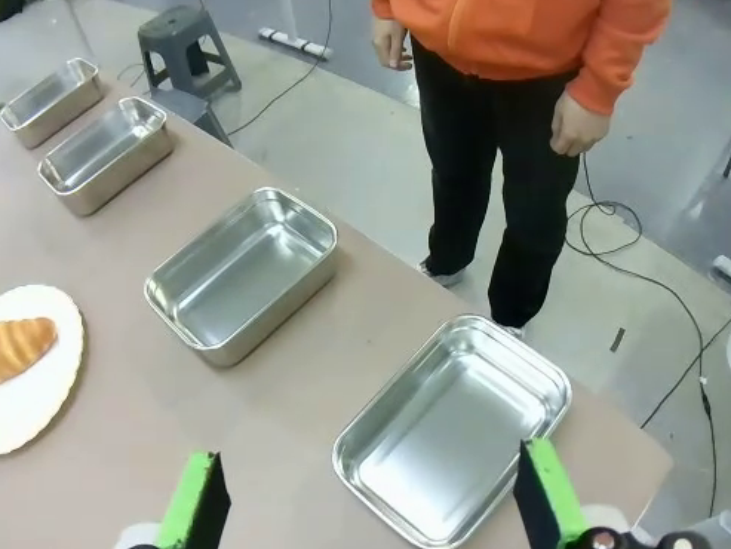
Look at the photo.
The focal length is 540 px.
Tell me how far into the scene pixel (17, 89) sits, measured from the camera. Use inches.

118.8 inches.

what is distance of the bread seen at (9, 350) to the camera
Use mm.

Maybe 496 millimetres.

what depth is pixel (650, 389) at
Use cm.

Approximately 134.3 centimetres.

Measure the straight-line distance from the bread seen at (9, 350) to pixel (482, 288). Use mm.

It's about 1321 millimetres.

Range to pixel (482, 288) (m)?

The camera is 1.585 metres from pixel (482, 288).

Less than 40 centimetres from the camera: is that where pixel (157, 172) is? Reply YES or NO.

NO.

